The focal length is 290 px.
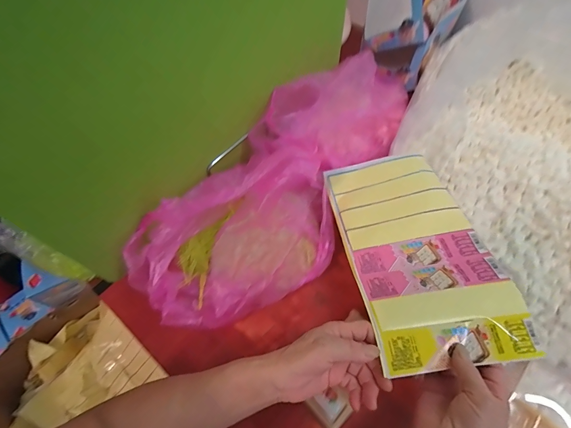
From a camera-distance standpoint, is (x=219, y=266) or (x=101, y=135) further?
(x=219, y=266)

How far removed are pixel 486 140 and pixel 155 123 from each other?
53.6 centimetres

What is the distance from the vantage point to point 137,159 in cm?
43.9

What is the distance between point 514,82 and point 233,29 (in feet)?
1.86

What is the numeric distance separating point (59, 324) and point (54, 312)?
5.3 centimetres

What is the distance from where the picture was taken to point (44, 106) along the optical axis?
9.23 inches

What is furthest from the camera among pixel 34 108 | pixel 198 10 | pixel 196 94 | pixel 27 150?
pixel 196 94

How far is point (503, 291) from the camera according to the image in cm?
34.1

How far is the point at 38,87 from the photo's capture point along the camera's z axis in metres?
0.20

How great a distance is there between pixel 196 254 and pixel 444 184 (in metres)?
0.43

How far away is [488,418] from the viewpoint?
0.851 ft

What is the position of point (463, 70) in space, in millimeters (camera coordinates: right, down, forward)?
(322, -261, 534)

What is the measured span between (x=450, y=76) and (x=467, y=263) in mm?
343

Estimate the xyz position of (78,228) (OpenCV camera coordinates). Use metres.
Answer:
(-0.323, 0.023, 0.459)

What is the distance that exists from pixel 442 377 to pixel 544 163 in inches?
15.24

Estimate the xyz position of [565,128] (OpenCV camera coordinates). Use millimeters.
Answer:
(525, -160, 550)

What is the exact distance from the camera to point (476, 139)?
51.0cm

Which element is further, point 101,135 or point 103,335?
point 103,335

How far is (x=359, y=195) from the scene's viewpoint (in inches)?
19.26

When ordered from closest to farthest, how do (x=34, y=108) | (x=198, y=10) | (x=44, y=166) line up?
(x=34, y=108) → (x=44, y=166) → (x=198, y=10)

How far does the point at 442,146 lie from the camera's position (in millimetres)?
521

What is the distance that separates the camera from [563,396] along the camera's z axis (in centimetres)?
37.5

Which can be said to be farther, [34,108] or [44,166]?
[44,166]
